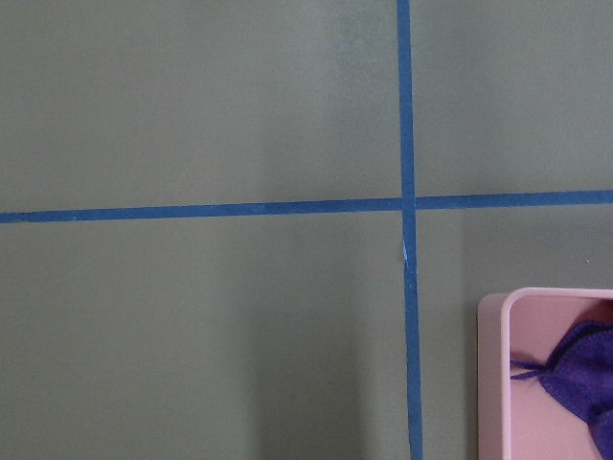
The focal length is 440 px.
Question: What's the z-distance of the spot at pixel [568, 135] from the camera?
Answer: 0.336 m

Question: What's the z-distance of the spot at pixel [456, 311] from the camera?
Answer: 0.338 m

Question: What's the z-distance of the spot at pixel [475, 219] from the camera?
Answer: 0.342 m

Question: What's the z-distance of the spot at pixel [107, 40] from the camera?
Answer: 0.404 m

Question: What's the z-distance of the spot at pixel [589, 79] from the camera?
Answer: 0.336 m

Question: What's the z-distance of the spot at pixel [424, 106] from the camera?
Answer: 0.354 m

